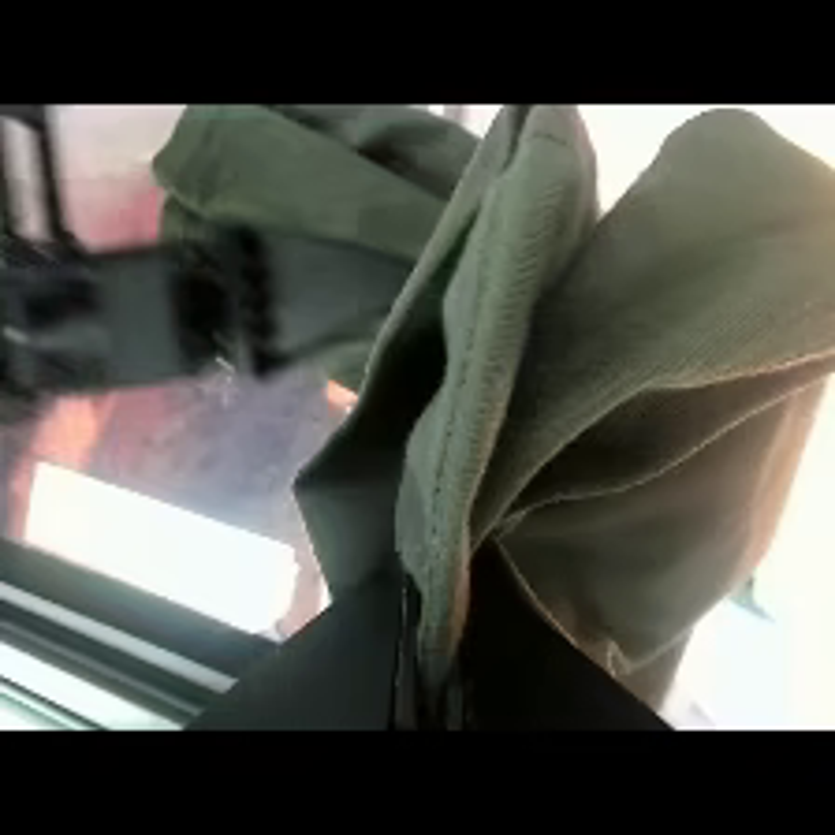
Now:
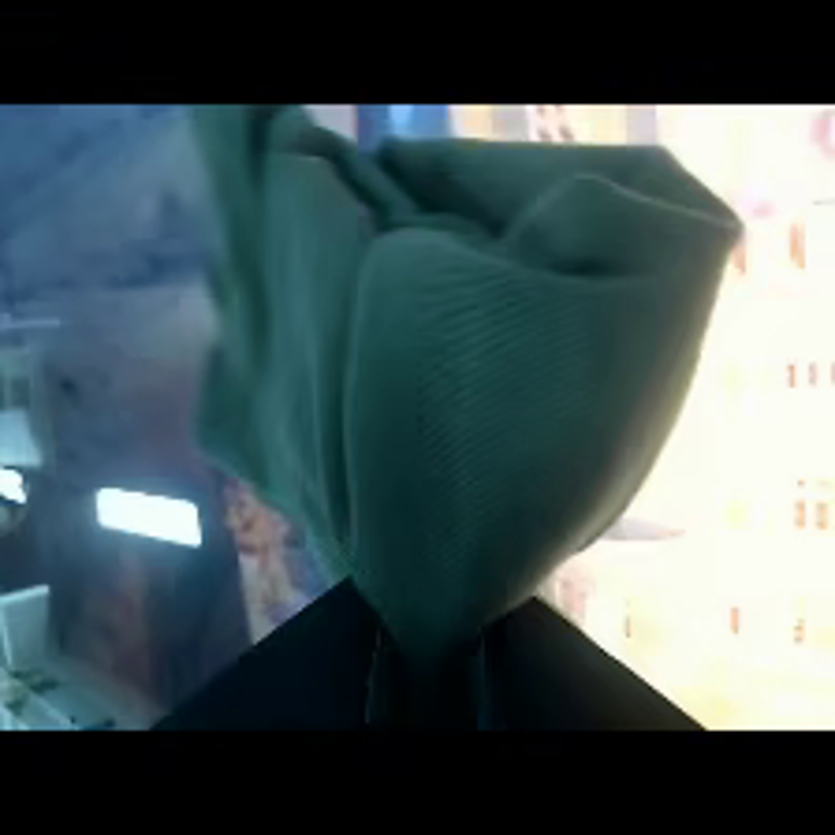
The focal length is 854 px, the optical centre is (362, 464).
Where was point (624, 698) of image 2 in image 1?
on the gripper
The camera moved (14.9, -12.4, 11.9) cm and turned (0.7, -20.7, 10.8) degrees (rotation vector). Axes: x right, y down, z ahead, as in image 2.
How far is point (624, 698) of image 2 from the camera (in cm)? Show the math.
Same point in image 1: it moves with the camera, so can't triangulate
Depth by eye ~ 10.9 cm
